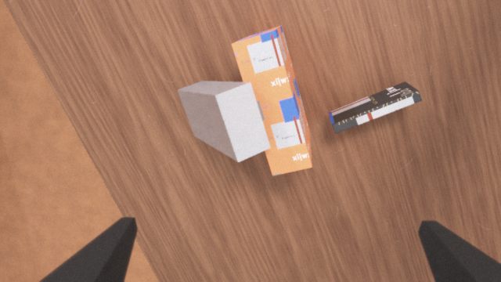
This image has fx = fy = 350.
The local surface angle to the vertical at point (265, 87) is 90°.
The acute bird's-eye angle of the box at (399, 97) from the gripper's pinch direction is 26°.
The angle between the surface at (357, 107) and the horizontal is 90°.
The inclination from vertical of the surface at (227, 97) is 58°.
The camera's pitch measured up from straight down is 22°.
